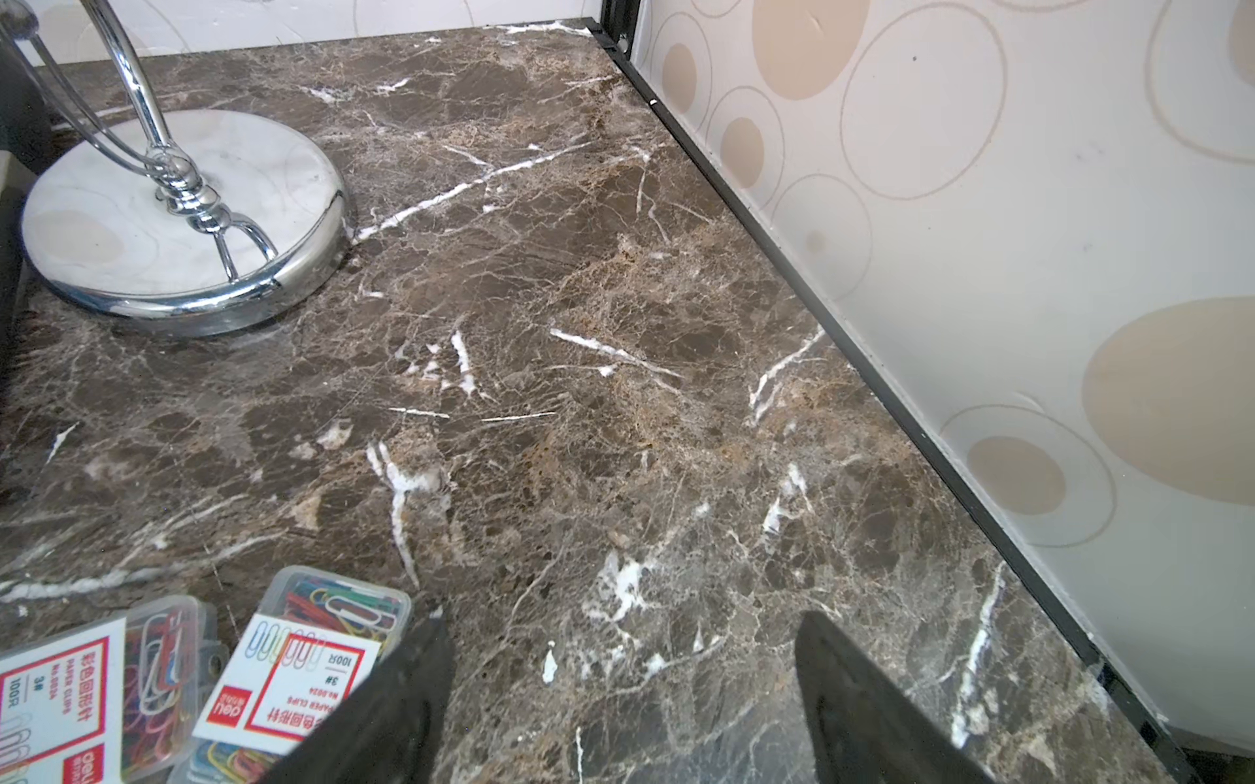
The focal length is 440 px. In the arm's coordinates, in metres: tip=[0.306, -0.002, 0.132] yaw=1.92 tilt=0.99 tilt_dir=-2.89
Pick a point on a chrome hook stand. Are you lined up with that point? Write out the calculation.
Chrome hook stand: at (176, 300)
Where the gripper would land, going straight down: (585, 649)
Offset right in the picture ≈ -0.211 m
Offset up in the picture ≈ 0.136 m
Picture right, in the arm's axes = (cos(yaw), sin(yaw)) = (cos(1.92), sin(1.92)) = (-0.342, 0.940)
Picture up, in the arm's axes = (-sin(yaw), cos(yaw)) = (-0.940, -0.342)
Move = offset right × picture right + offset up × picture up = -0.211 × (-0.342, 0.940) + 0.136 × (-0.940, -0.342) = (-0.056, -0.245) m
New position = tip + move = (0.306, -0.002) + (-0.056, -0.245) = (0.250, -0.247) m
Distance to move = √((-0.056)² + (-0.245)²) = 0.251 m
Lined up (within 0.02 m)? 0.251 ≥ 0.02, so no
